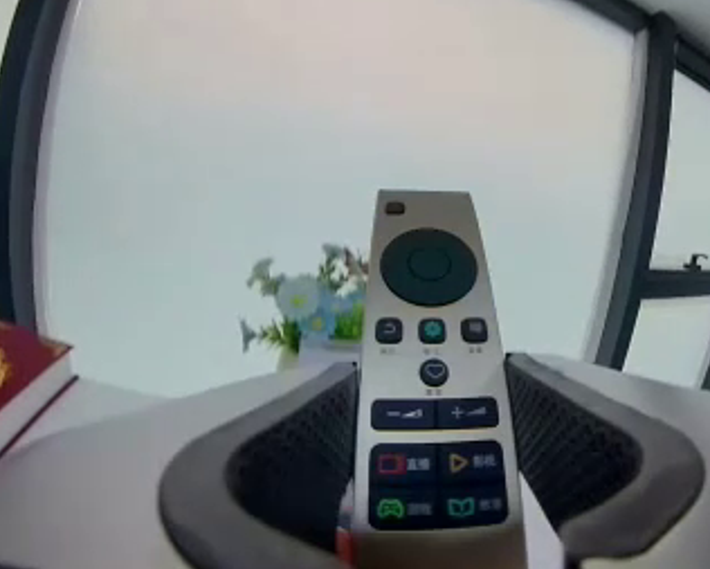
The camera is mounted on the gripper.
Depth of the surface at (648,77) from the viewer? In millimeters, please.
Roughly 662 millimeters.
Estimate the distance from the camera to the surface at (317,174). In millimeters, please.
Roughly 740 millimeters.
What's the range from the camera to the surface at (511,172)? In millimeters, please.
Roughly 779 millimeters.
